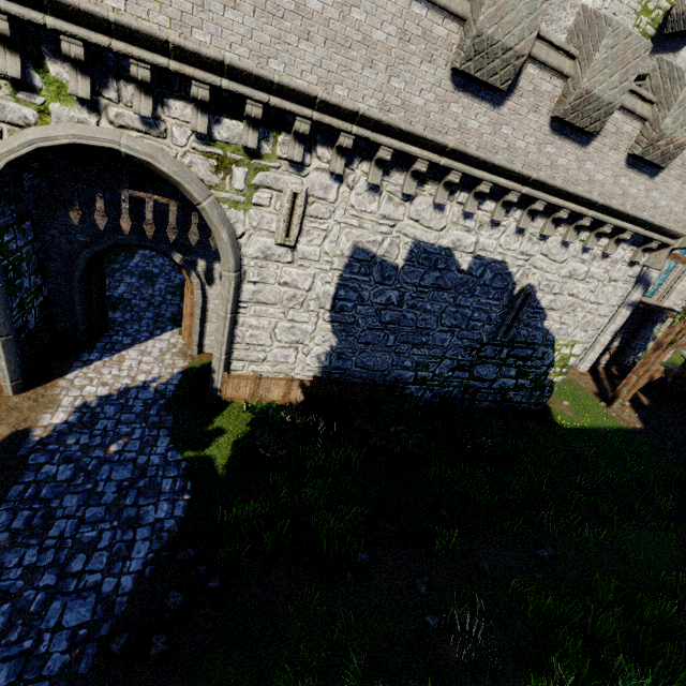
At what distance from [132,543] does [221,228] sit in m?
6.88

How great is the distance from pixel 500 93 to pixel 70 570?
13.0 m

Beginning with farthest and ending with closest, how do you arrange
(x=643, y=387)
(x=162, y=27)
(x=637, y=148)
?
1. (x=643, y=387)
2. (x=637, y=148)
3. (x=162, y=27)

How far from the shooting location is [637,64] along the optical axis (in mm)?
7758

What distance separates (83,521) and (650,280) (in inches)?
1008

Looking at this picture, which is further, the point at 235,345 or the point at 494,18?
the point at 235,345

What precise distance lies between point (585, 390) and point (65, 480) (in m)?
23.1

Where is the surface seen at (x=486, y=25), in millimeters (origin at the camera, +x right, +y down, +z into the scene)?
(2759, -6128, 6613)

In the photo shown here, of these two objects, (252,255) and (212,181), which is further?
(252,255)

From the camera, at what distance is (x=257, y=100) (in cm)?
677

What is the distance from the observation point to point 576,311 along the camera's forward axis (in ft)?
43.0

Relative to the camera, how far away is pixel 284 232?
28.0 feet

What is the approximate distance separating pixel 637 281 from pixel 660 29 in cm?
1145

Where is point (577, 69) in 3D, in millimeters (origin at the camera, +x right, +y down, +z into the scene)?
(5340, -6244, 7820)

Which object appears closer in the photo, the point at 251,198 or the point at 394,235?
the point at 251,198

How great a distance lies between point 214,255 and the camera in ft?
36.0

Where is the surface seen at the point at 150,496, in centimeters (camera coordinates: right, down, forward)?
(-429, 343, 765)

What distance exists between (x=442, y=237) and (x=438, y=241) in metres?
0.14

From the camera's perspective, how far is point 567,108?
317 inches

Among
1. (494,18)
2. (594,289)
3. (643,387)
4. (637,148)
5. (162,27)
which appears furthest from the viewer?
(643,387)

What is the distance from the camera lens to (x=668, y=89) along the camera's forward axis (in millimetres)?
8703

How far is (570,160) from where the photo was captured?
9.15 m

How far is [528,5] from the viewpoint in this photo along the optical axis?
6629 mm
